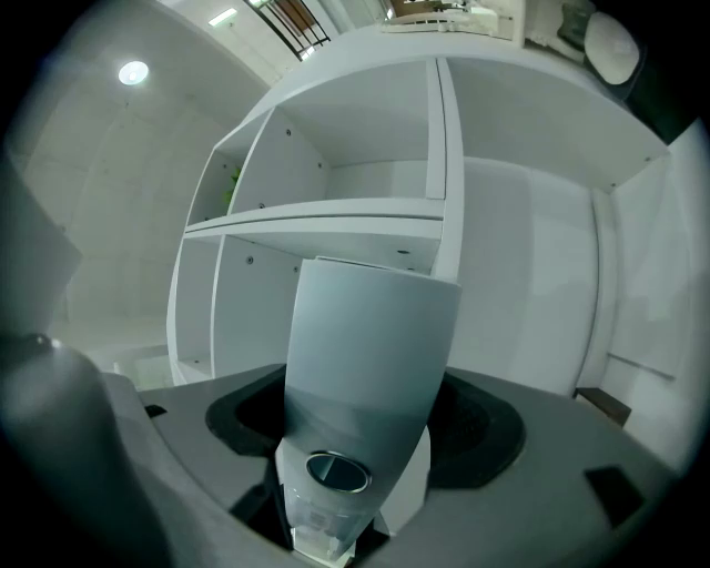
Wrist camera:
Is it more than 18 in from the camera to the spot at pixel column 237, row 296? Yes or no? no
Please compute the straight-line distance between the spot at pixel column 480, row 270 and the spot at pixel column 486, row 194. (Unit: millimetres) 172 mm
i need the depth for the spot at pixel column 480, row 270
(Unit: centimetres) 29.5 cm
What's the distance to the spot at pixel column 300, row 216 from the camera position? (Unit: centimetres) 16.7 cm
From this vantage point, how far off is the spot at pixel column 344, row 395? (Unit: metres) 0.061 m
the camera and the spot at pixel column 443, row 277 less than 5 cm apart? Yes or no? no
